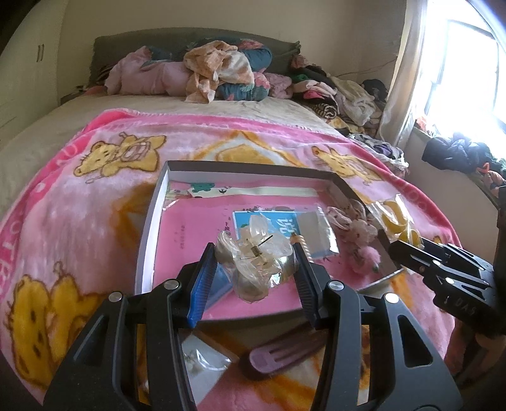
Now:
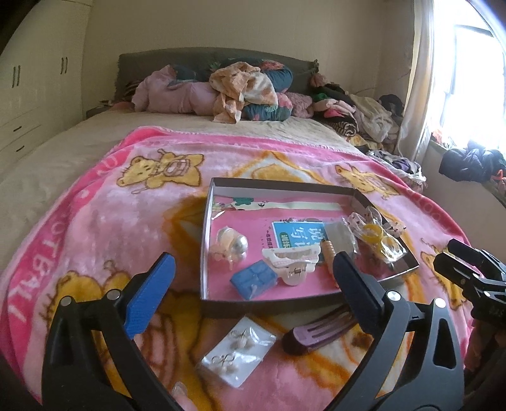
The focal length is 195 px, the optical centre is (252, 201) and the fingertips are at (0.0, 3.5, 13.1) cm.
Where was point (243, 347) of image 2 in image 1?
[190, 371]
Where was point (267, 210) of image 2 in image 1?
[229, 197]
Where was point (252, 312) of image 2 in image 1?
[200, 329]
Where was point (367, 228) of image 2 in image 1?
[347, 218]
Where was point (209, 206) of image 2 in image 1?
[160, 194]
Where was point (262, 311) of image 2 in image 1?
[214, 327]
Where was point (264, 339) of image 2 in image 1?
[215, 363]
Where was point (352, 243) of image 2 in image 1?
[328, 237]
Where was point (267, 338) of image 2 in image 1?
[218, 362]
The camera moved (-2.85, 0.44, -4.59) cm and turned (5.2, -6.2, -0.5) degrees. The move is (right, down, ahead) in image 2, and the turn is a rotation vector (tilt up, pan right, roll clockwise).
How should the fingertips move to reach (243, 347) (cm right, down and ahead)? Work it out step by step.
Match in image 1: (190, 371)
Lens distortion: too large to triangulate
Depth by eye ≈ 13.3 cm
Right of the camera ≈ -0.7 cm
Down from the camera ≈ 12.6 cm
From the fingertips = (right, down, depth) - fingertips = (-0.7, 12.6, 13.3) - (0.0, 3.5, 13.1) = (-0.7, 9.1, 0.2) cm
Between the fingers? no
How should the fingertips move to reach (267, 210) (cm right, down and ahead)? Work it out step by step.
Match in image 1: (229, 197)
Lens distortion: small
Without the rotation = (229, 197) rotated by (-5.2, 6.2, 0.5) degrees = (250, 215)
Disparity in x = 250 - 267 = -17 px
Pixels from centre = 250 - 252 = -2 px
Depth = (focal length * move right - pixels from centre * move ahead) / disparity = (195 * (-2.85) - (-2) * (-4.59)) / (-17) = (-555.75 - 9.18) / (-17) = -564.93 / (-17) = 33.2 cm
Right of the camera = (x - centre x) * depth / focal length = (267 - 252) * 33.2 / 195 = 2.6 cm
Down from the camera = (y - centre y) * depth / focal length = (210 - 201) * 33.2 / 195 = 1.5 cm
From the fingertips = (right, down, depth) - fingertips = (2.6, 1.5, 33.2) - (0.0, 3.5, 13.1) = (2.6, -2.0, 20.1) cm
Between the fingers? no
